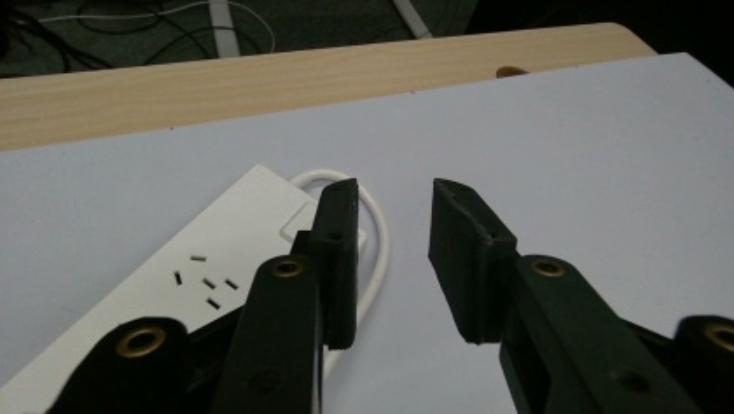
Can you tell how far point (30, 126) is from the camera (millimetres)? Return JSON.
Answer:
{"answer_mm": 276}
Give a pixel on a power strip, and its distance along the optical axis in millimetres. Return JSON.
Answer:
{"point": [186, 282], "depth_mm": 193}
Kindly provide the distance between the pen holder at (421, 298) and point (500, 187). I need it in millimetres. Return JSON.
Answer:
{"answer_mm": null}
